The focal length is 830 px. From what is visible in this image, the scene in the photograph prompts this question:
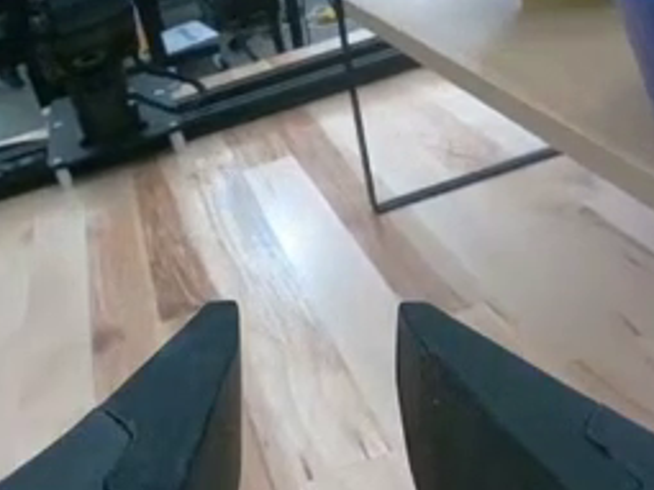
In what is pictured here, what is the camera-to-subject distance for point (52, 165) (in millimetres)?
731

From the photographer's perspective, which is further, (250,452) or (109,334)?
(109,334)

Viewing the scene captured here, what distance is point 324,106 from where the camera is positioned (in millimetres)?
776

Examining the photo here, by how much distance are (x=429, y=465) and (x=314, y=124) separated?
662mm

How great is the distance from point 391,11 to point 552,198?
0.18m

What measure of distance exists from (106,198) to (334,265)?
26.2 cm

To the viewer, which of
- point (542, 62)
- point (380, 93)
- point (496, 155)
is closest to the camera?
point (542, 62)

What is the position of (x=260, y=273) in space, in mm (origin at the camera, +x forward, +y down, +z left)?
(536, 17, 44)

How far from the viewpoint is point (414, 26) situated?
40.7cm

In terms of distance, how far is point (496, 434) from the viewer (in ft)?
0.25

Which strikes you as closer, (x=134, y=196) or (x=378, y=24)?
(x=378, y=24)

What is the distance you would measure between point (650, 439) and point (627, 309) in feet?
1.25

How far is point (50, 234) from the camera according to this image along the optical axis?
2.155 ft

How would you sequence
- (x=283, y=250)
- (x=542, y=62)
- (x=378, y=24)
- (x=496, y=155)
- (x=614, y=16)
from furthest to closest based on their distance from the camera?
1. (x=496, y=155)
2. (x=283, y=250)
3. (x=378, y=24)
4. (x=614, y=16)
5. (x=542, y=62)

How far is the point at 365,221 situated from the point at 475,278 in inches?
4.24

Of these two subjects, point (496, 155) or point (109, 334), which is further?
point (496, 155)

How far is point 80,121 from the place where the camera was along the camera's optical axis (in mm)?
746

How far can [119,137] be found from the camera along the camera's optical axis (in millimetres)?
751

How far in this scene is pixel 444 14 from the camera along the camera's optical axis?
0.42 m

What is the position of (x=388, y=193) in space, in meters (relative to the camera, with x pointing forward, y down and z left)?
(0.597, -0.037, -0.042)

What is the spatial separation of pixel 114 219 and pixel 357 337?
282mm

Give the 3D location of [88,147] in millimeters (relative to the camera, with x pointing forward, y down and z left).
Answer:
(744, -90, 221)

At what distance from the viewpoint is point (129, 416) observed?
0.07 metres
